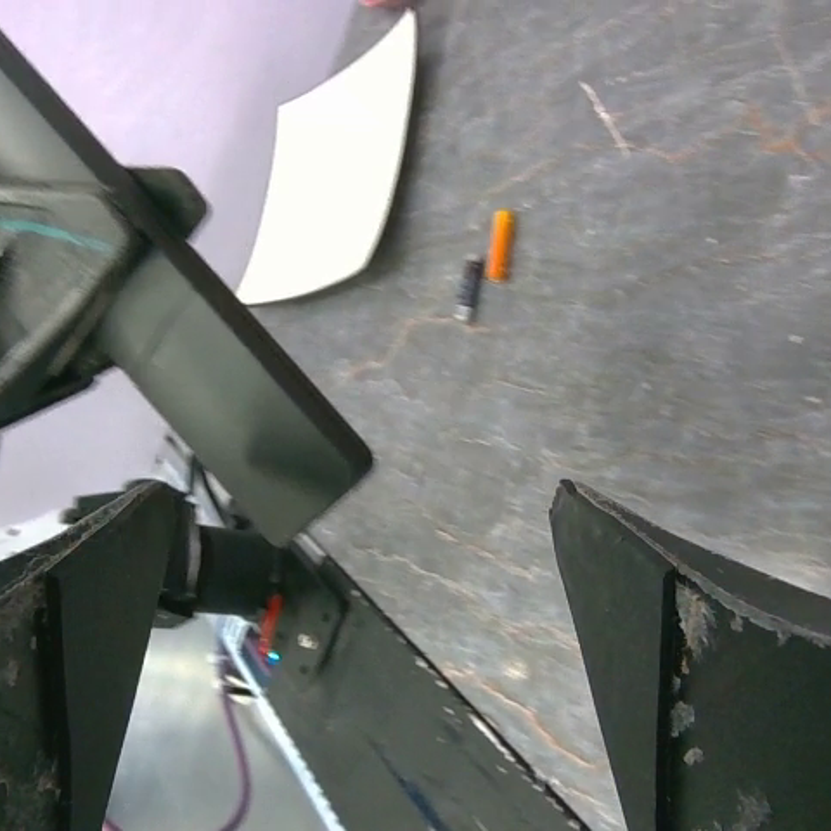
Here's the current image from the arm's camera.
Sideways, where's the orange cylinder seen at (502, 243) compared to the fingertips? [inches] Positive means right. 3.3
